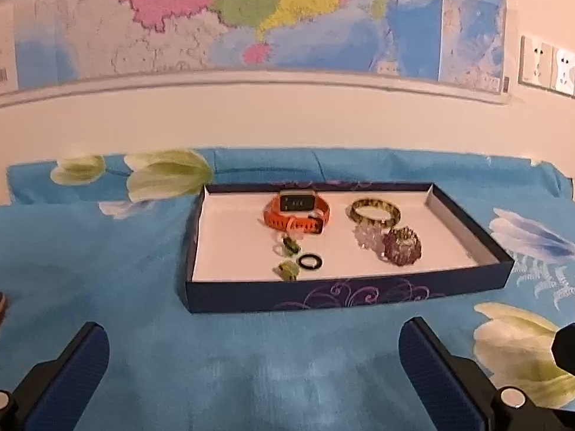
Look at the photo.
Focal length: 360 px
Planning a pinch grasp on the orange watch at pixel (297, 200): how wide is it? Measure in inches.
roughly 3.0 in

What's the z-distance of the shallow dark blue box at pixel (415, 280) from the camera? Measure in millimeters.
roughly 270 mm

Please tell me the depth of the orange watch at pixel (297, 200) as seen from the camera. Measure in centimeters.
roughly 41.3 cm

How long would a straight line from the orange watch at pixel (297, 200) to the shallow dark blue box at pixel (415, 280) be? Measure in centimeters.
roughly 17.9 cm

